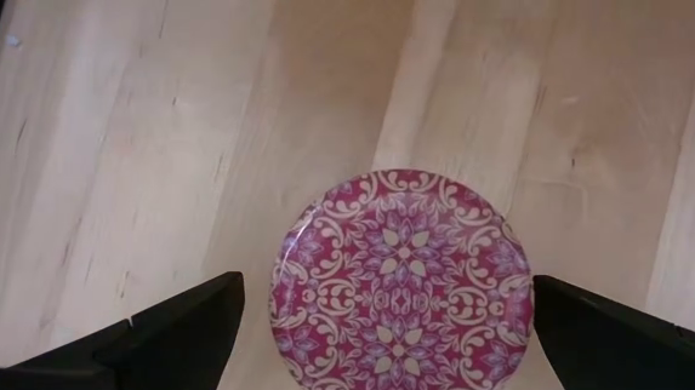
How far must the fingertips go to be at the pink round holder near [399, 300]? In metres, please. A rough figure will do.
0.02
